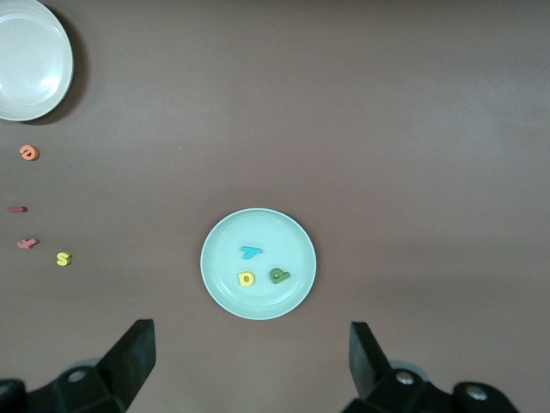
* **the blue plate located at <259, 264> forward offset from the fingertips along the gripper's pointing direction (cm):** 42.0
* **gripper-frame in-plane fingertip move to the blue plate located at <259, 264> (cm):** 1.7 left / 9.0 down
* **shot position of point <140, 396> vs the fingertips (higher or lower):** lower
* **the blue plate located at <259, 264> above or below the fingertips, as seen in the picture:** above
